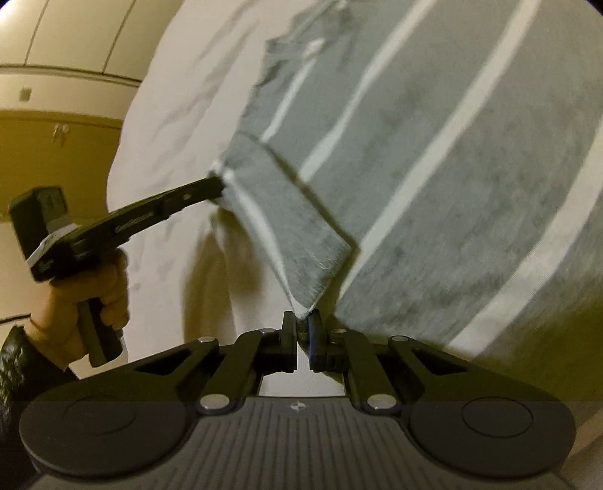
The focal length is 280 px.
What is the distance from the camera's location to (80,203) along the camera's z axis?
152.9 centimetres

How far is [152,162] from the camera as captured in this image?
37.0 centimetres

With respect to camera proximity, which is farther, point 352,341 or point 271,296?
point 271,296

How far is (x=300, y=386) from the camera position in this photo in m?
0.173

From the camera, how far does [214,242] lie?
256 millimetres

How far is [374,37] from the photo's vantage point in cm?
13.4

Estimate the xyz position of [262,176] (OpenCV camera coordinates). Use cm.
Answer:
(-2.5, -5.8, 19.8)

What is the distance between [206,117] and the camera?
272 mm

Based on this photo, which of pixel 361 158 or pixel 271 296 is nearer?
pixel 361 158

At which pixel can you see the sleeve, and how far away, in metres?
(286,215), 0.177 metres

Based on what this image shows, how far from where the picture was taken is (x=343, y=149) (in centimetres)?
15.5

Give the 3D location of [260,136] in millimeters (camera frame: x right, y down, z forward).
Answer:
(-29, -97, 211)

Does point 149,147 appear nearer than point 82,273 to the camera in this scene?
No

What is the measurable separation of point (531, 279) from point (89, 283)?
11.45 inches

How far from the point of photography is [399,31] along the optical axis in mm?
121

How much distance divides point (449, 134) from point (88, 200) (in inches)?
84.81

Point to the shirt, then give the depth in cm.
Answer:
(452, 132), 10.6 cm

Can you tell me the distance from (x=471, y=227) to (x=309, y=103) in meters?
0.137

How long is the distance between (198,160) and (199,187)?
82mm
